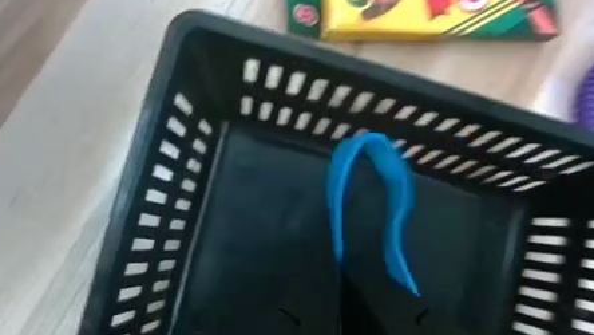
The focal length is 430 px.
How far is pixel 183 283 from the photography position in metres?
0.15

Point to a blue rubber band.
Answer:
(365,198)

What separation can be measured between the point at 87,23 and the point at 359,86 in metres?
0.11

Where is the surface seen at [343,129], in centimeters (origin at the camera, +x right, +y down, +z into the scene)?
(1.6, -1.3, 15.2)

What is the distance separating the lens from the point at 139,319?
0.420 feet

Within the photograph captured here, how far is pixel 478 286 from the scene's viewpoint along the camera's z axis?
167 millimetres

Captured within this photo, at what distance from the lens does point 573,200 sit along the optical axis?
15.1 cm

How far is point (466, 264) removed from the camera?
0.550ft

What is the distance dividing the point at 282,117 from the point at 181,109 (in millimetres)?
44

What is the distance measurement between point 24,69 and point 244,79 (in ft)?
0.29

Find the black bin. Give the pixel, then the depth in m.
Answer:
[206, 252], 0.156 m

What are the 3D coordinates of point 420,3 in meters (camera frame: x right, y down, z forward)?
(0.048, -0.063, 0.171)

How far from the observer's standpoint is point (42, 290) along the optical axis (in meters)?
0.15

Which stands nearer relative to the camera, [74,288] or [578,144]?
[578,144]

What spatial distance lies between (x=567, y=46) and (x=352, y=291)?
0.17m

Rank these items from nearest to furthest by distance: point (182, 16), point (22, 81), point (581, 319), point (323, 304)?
point (323, 304)
point (182, 16)
point (581, 319)
point (22, 81)

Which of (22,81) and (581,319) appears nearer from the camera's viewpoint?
(581,319)

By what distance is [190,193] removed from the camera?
0.15 metres

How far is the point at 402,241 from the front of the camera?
166 mm
